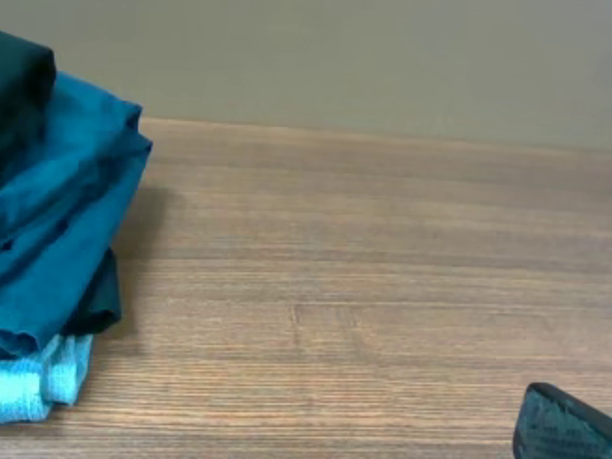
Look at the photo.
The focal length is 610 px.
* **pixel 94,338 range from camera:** 33.3 centimeters.
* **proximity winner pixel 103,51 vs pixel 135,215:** Pixel 135,215.
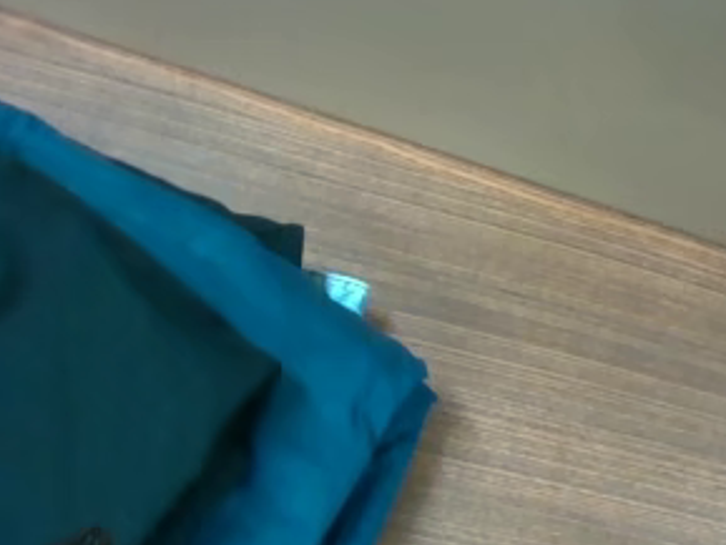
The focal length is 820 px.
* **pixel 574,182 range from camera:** 48.3 centimeters.
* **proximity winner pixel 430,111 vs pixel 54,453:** Pixel 54,453.
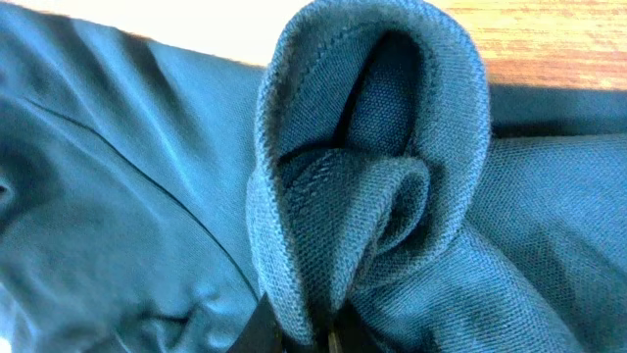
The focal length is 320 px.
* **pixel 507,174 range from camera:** 12.3 centimeters.
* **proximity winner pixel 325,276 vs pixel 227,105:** Pixel 325,276.
